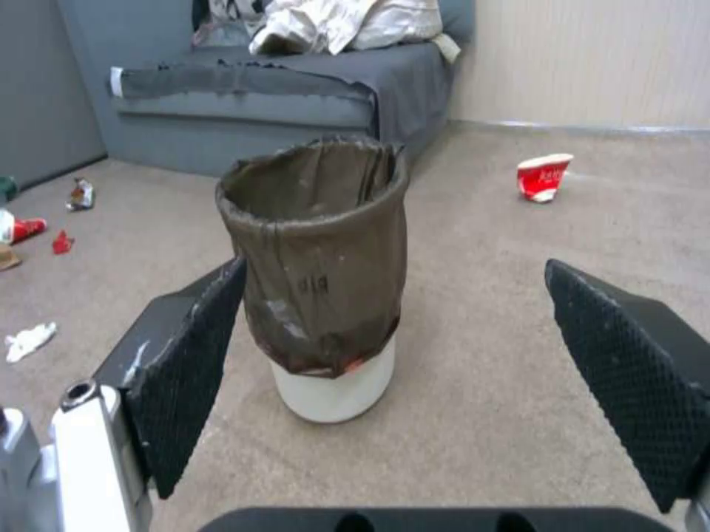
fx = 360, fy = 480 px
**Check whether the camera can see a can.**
yes

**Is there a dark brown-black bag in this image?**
yes

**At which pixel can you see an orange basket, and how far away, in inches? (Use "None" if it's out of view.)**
None

